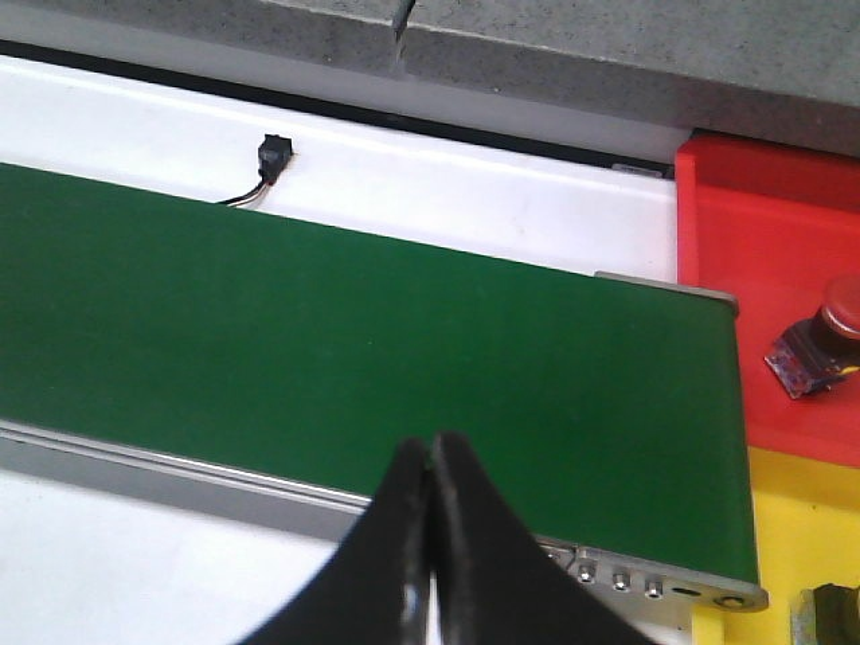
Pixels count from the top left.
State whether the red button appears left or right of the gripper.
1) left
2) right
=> 2) right
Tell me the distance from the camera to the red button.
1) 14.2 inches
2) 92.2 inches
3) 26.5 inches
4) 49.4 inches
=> 1) 14.2 inches
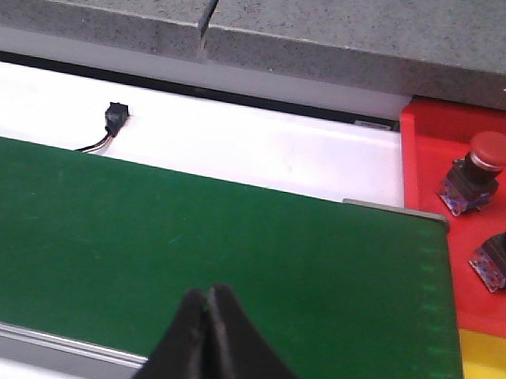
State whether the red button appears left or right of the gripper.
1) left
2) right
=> 2) right
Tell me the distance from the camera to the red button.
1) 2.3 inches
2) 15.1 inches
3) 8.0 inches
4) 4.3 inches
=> 2) 15.1 inches
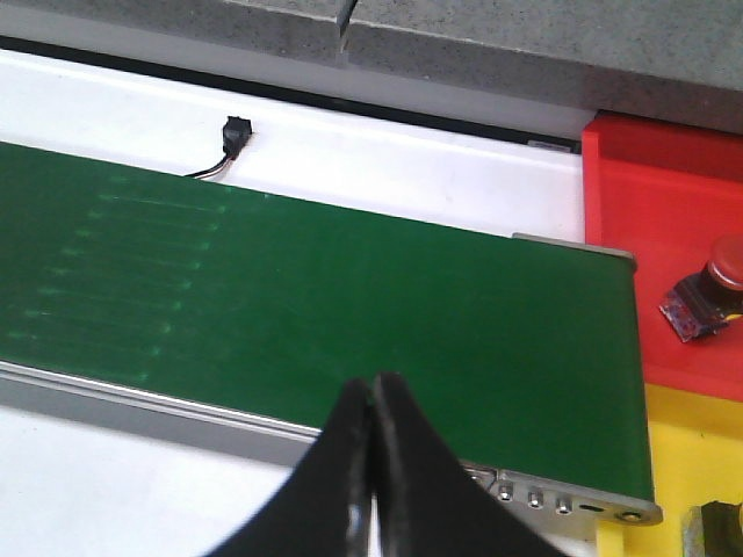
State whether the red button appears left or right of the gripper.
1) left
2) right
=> 2) right
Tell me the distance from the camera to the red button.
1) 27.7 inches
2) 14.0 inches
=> 2) 14.0 inches
